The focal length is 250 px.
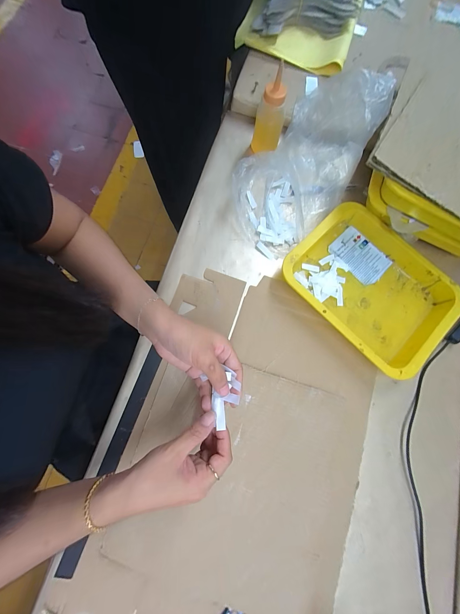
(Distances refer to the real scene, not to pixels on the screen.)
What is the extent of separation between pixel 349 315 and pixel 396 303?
0.09 metres

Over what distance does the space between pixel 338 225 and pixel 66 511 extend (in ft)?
1.80

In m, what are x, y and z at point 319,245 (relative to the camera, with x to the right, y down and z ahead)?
(0.159, -0.111, 0.450)

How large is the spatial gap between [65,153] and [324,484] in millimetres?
1694

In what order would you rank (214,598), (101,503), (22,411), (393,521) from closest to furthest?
(22,411) → (101,503) → (214,598) → (393,521)

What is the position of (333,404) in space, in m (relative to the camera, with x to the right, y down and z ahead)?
(0.161, 0.149, 0.396)

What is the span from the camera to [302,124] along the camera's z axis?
460 mm

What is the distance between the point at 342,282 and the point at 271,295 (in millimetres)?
125

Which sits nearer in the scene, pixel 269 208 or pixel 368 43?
pixel 269 208

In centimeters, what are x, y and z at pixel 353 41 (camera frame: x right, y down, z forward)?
(25.8, -55.2, 51.9)

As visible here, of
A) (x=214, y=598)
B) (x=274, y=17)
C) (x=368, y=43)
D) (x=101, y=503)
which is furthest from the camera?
(x=368, y=43)

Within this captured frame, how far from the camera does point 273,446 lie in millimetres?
376

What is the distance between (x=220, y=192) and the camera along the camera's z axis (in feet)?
1.53

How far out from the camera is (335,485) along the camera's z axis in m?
0.37

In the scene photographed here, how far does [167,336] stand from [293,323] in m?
0.22

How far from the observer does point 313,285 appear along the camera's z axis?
1.411 ft

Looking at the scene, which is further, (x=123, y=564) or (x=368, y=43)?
(x=368, y=43)

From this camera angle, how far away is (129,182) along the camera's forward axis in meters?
1.27

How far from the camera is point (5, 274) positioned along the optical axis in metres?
0.18

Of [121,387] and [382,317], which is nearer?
[121,387]

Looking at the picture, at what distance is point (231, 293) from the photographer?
428 millimetres

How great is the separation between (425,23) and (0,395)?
3.201 feet

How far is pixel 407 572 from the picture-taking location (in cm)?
34.7
